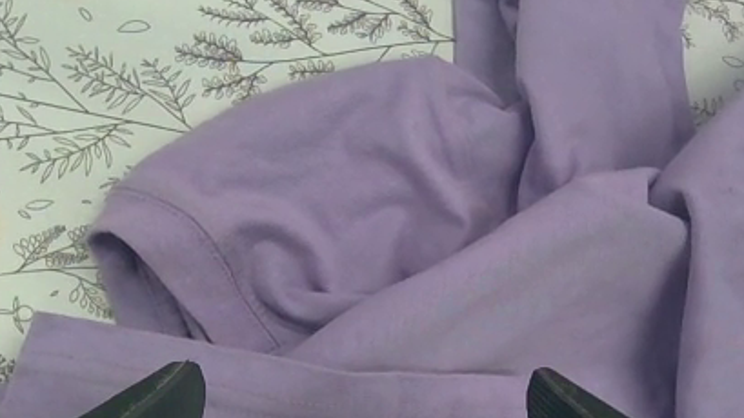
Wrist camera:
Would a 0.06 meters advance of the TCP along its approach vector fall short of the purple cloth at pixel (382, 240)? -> yes
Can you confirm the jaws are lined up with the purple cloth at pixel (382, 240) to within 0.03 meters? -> no
